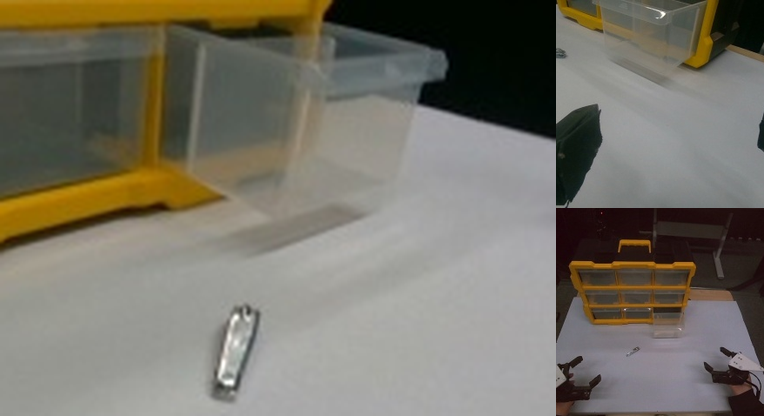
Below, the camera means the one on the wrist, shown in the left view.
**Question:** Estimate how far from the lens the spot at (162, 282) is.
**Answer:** approx. 327 mm

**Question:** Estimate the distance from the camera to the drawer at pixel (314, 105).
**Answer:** approx. 340 mm

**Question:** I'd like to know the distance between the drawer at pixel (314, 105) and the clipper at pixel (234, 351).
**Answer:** approx. 132 mm

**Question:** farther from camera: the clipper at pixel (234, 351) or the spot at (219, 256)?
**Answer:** the spot at (219, 256)

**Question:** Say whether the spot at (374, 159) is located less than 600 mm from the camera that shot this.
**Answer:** yes

